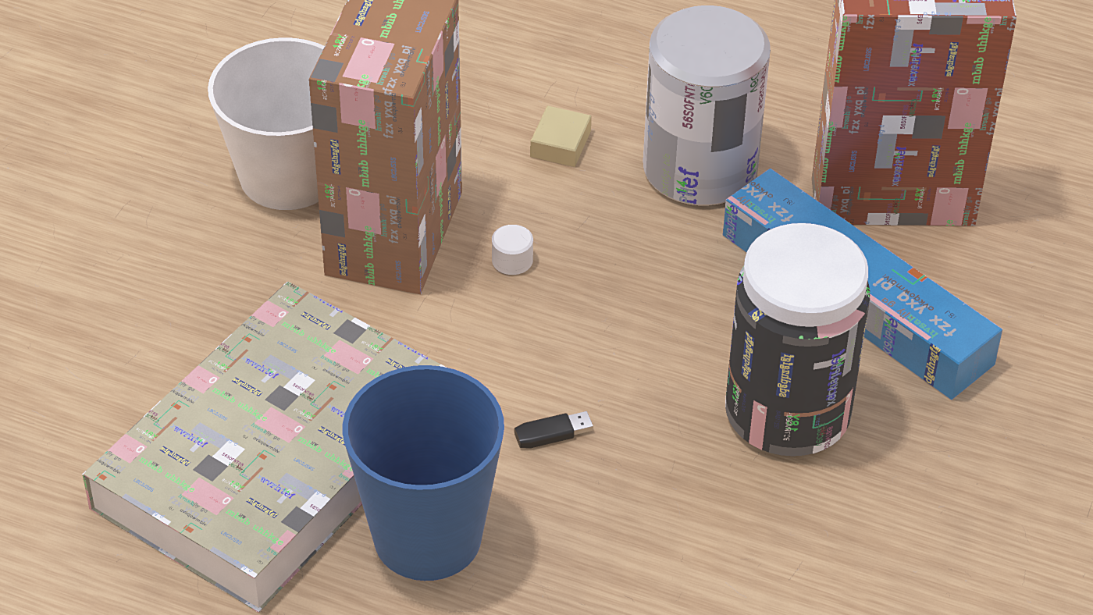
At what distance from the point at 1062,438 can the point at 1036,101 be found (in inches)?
11.43

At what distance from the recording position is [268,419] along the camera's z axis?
1.409 meters

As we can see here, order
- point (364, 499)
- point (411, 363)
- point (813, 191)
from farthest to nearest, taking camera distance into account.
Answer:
point (813, 191) > point (411, 363) > point (364, 499)

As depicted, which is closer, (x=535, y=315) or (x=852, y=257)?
(x=852, y=257)

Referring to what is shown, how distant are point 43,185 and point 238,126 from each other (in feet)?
0.512

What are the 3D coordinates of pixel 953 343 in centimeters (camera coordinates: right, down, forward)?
(23.9, 2.1, 145.3)

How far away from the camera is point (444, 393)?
1358 mm

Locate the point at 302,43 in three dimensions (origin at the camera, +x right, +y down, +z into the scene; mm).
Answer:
(-154, -166, 1559)

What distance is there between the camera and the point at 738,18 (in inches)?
60.24

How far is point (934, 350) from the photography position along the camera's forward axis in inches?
57.22

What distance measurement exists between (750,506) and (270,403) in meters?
0.280

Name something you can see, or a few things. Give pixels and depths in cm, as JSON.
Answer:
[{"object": "book", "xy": [250, 448], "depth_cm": 139.4}]

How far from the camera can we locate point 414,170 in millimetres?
1440

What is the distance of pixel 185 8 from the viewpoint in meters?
1.697

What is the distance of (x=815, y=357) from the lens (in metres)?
1.366

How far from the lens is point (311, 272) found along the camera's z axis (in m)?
1.531

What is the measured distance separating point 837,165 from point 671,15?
5.43 inches
